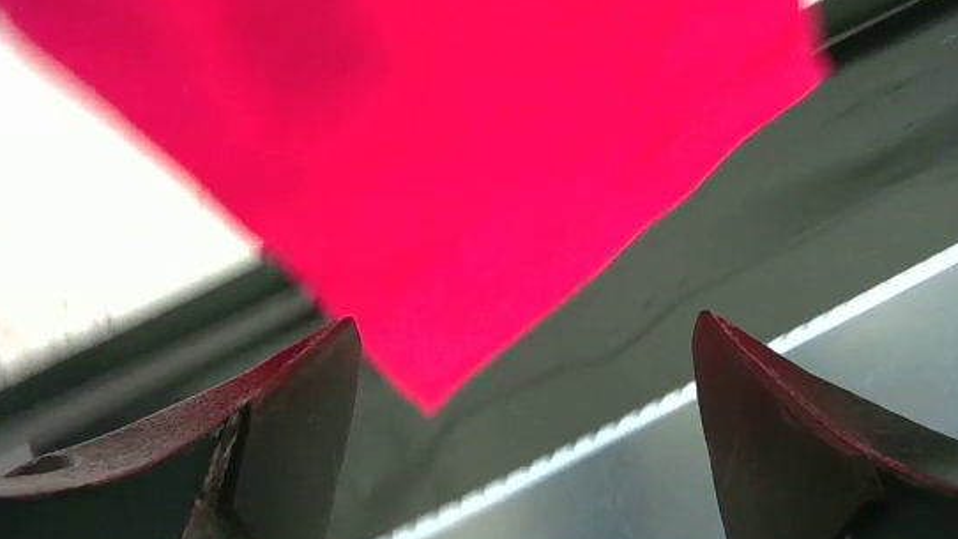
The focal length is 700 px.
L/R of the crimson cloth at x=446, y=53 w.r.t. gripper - left
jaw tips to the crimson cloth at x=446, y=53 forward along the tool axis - 9 centimeters
